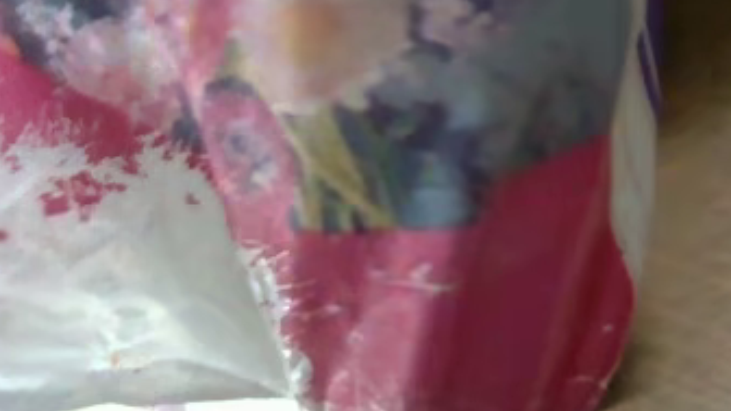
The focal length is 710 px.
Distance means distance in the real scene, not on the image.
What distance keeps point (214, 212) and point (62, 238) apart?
0.70 inches

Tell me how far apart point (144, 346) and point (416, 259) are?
38 mm

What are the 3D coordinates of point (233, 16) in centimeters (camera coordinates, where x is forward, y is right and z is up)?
(6.3, -1.2, 1.7)

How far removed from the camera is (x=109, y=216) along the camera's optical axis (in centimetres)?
7.6

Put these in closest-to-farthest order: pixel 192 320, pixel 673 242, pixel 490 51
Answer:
pixel 490 51
pixel 192 320
pixel 673 242

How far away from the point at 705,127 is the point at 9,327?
95 mm

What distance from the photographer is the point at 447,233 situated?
6.1cm

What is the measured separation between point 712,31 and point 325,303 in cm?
6.8

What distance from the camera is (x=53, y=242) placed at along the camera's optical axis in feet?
0.258

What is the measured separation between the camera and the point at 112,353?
85 millimetres

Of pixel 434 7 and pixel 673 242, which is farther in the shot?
pixel 673 242

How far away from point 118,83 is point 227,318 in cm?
2.7

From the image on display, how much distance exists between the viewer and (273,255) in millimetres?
66

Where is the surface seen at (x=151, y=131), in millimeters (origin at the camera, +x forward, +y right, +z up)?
(73, -21, 7)

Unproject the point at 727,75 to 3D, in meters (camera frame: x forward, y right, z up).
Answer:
(0.094, 0.051, 0.018)

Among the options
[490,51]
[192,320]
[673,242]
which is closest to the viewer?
[490,51]

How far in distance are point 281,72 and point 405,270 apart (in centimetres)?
2.0

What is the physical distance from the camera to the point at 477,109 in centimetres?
5.8

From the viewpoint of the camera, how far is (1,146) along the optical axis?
76 millimetres

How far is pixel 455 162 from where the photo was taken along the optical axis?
5.9cm

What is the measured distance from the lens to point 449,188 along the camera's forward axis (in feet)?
0.196

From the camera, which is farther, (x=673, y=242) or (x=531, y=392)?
(x=673, y=242)

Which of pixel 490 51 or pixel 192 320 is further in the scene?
pixel 192 320
